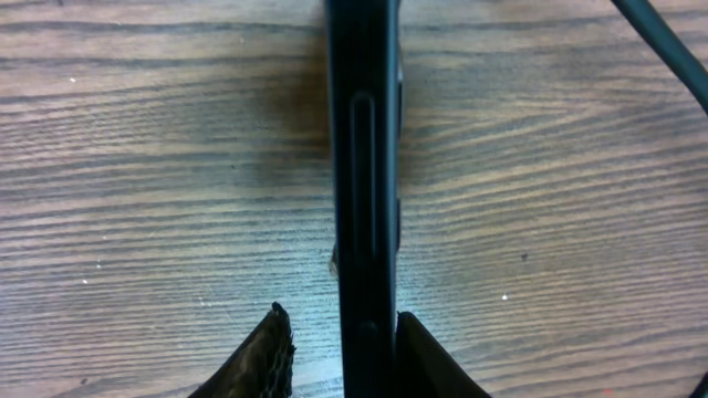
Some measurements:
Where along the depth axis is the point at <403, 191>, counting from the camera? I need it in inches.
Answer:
5 in
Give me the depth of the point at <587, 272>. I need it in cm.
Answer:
14 cm
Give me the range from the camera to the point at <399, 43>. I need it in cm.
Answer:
11 cm
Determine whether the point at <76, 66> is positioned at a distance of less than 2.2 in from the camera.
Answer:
no
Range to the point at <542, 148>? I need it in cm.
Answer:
12 cm
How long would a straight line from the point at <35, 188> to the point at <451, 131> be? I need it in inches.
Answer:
6 in
